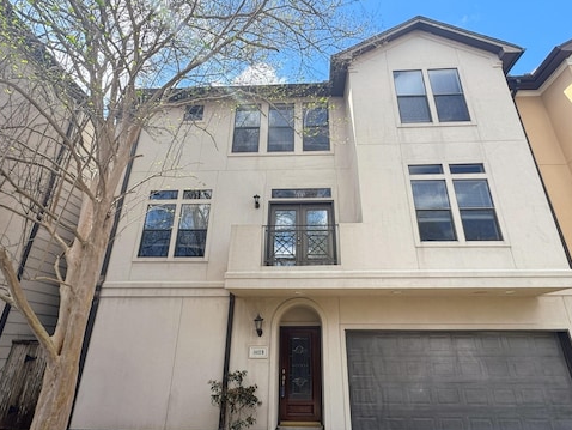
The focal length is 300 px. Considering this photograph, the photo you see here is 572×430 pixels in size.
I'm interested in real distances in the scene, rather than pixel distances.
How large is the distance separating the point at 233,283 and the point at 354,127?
4877mm

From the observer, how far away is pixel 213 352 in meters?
6.89

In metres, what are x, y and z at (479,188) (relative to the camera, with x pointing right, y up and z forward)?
(4.57, 0.61, 7.06)

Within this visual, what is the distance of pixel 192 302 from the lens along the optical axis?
732 cm

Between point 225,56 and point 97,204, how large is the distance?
3.96 m

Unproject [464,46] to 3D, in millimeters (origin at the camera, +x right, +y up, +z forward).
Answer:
(5112, 4801, 8644)

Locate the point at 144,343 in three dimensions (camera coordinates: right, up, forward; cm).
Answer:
(-328, -298, 707)

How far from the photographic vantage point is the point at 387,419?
6.26m

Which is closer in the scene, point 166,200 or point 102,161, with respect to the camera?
point 102,161

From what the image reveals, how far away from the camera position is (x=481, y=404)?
6.20 m

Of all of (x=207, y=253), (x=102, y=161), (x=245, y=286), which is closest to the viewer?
(x=102, y=161)

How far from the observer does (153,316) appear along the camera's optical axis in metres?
7.27

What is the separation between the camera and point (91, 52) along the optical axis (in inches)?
206

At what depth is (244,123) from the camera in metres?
9.42

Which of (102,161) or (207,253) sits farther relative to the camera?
(207,253)

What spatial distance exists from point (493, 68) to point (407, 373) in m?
8.23

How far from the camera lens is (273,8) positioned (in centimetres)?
611

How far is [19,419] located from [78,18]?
26.8 ft

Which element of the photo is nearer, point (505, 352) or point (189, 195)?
point (505, 352)

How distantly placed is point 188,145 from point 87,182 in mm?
2774

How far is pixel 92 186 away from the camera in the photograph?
594 centimetres

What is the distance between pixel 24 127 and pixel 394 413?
8.58 meters

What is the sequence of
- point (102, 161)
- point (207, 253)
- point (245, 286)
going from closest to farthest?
point (102, 161), point (245, 286), point (207, 253)
